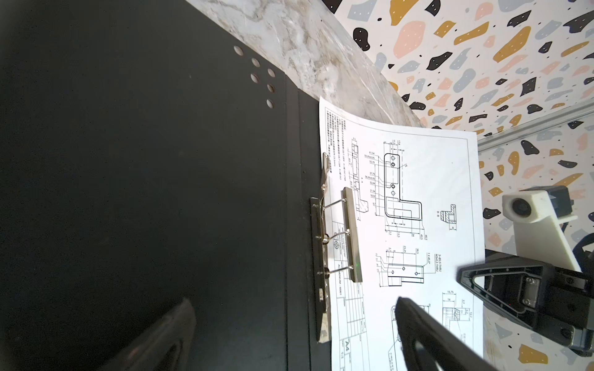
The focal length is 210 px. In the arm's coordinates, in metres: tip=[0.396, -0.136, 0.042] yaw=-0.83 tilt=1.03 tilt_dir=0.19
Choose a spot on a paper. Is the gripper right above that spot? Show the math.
Paper: pixel (409, 170)
Where the gripper would land: (253, 308)
Error right in the picture ≈ 0.187 m
Error up in the picture ≈ 0.127 m
Picture right, in the arm's axes = (cos(yaw), sin(yaw)) = (cos(-0.83), sin(-0.83)) = (0.675, -0.738)
Picture up, in the arm's axes = (-sin(yaw), cos(yaw)) = (0.738, 0.675)
Move = error right · picture right + error up · picture up = 0.187 · (0.675, -0.738) + 0.127 · (0.738, 0.675) = (0.220, -0.052) m
New position = tip + move = (0.396, -0.136) + (0.220, -0.052) = (0.616, -0.188) m
Length of the move = √(0.220² + (-0.052)²) = 0.226 m
Lined up (within 0.02 m)? 0.226 ≥ 0.02, so no
